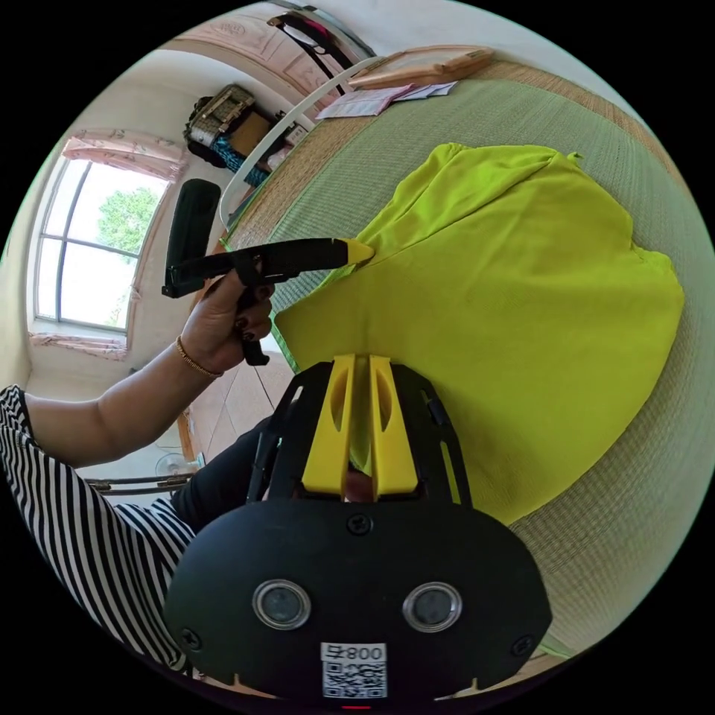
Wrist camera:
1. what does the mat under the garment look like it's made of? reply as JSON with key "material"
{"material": "woven straw or fiber"}
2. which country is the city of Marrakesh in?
Marrakesh is in Morocco.
3. Give me the depth of point [524, 398]. Round it. Don't use digits.
twelve centimetres
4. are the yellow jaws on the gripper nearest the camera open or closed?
slightly open
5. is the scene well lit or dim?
well lit, daylight
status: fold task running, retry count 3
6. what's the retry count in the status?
The retry count is 3.
